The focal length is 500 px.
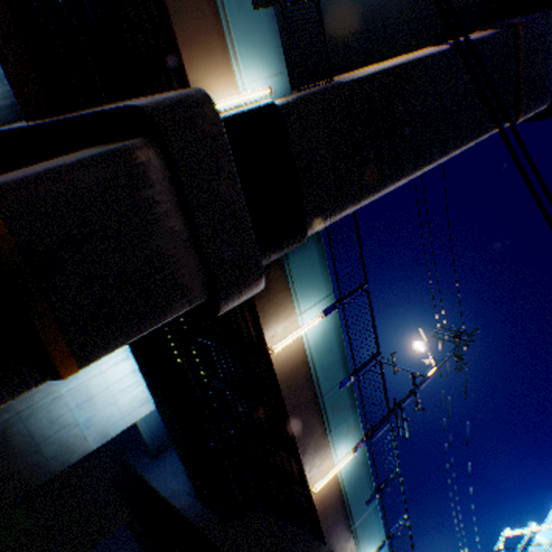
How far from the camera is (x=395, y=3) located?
72.6 ft

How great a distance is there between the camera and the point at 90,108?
12.3 meters

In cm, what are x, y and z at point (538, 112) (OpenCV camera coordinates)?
(1056, -645, 1974)

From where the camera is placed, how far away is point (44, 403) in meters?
17.9

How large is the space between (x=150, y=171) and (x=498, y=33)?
42.8 ft

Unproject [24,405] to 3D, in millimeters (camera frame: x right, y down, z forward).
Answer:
(-8619, 4525, 17488)

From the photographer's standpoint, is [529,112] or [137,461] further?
[137,461]

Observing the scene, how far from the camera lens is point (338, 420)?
14696 millimetres

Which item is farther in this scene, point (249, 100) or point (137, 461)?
point (137, 461)

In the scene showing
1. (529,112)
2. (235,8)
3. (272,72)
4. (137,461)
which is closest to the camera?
(235,8)

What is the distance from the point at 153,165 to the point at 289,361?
20.7 ft

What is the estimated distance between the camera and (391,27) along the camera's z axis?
24541 millimetres

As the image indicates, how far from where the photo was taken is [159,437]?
69.6 ft

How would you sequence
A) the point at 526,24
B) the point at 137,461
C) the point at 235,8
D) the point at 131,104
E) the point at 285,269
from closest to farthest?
the point at 131,104
the point at 235,8
the point at 285,269
the point at 526,24
the point at 137,461

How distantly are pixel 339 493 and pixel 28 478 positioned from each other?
36.6 ft

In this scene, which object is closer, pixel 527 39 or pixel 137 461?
pixel 527 39

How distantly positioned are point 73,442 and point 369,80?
52.9ft

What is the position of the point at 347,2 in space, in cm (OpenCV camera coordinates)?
(342, -1258, 2390)

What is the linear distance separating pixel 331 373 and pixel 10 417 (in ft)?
36.9

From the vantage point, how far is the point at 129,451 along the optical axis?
22.1 meters

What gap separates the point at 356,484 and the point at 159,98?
1293 cm

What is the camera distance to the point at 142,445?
21.7 meters

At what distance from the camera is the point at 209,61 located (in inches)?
404
